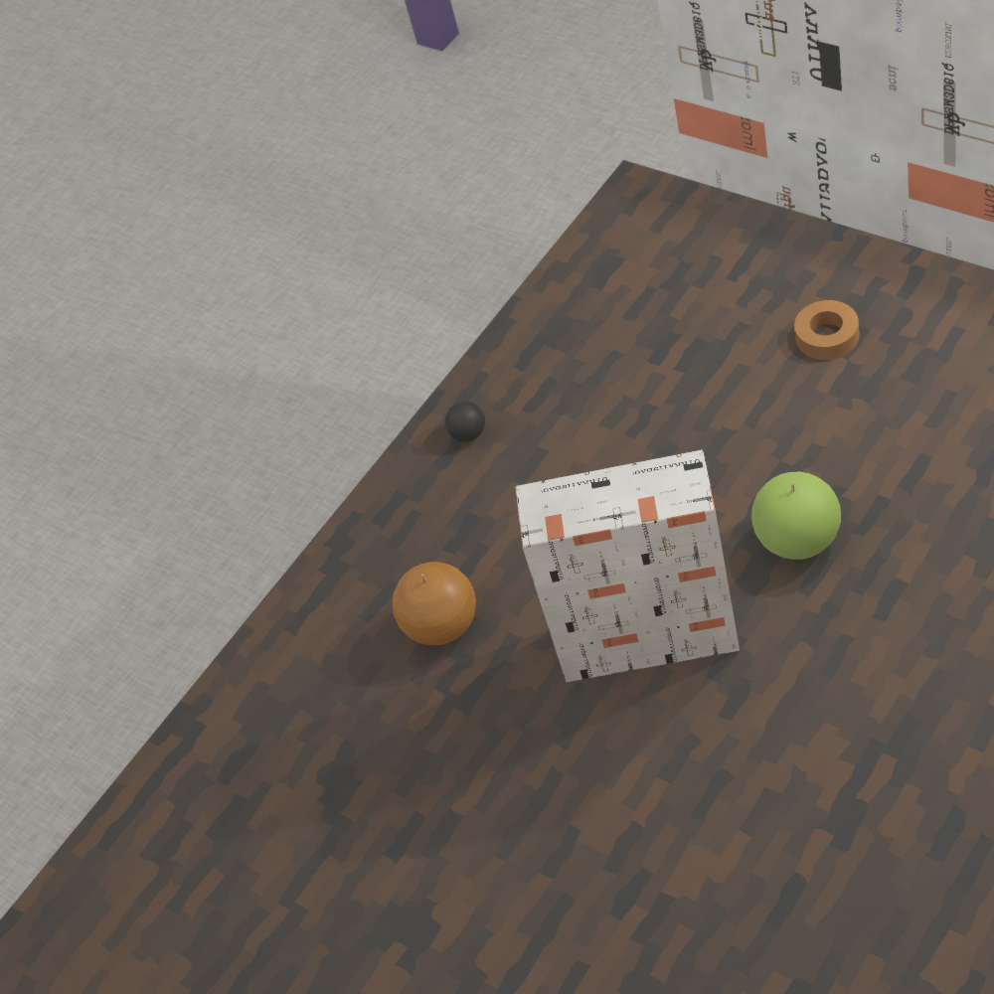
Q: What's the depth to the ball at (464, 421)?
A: 1.71m
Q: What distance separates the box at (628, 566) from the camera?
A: 1.42m
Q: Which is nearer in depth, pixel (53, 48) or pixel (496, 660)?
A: pixel (496, 660)
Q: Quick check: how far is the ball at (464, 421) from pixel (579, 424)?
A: 0.11m
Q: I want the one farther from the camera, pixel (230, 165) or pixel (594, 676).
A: pixel (230, 165)
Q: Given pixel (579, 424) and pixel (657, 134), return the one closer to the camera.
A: pixel (579, 424)
